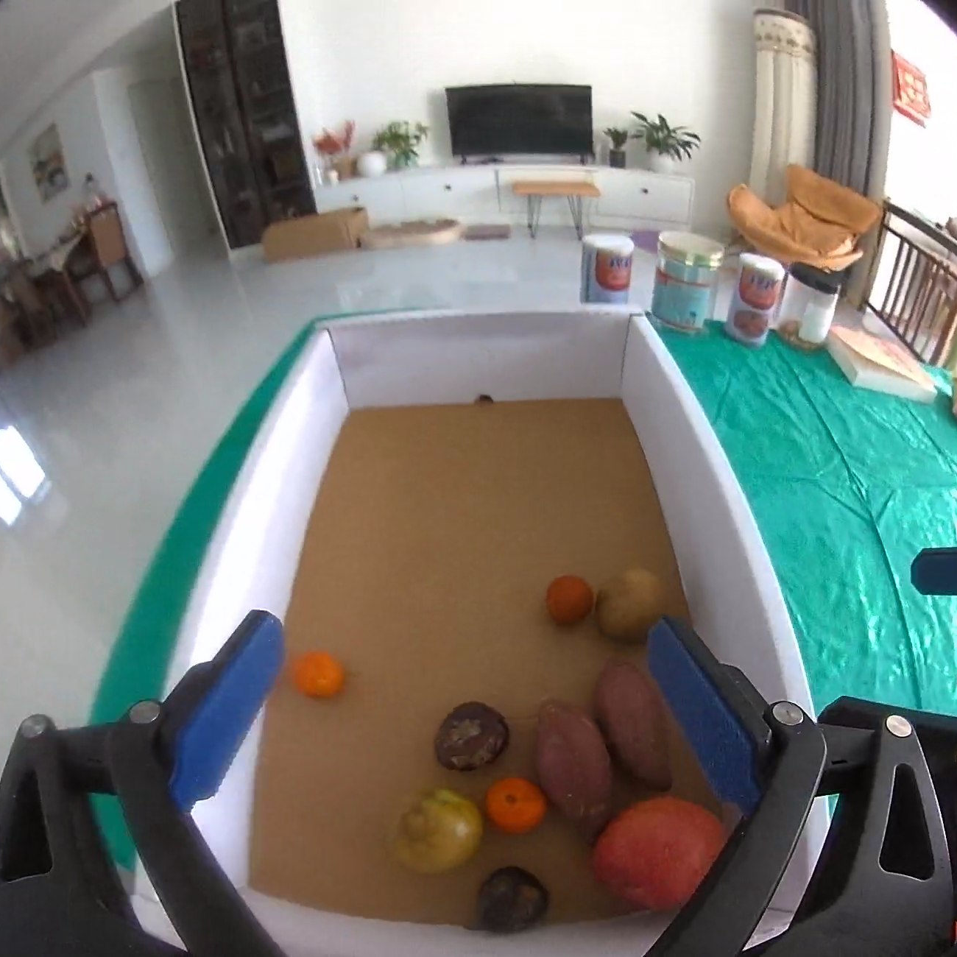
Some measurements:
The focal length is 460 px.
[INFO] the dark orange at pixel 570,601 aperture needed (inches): 1.3
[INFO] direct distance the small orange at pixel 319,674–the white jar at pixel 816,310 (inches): 28.6
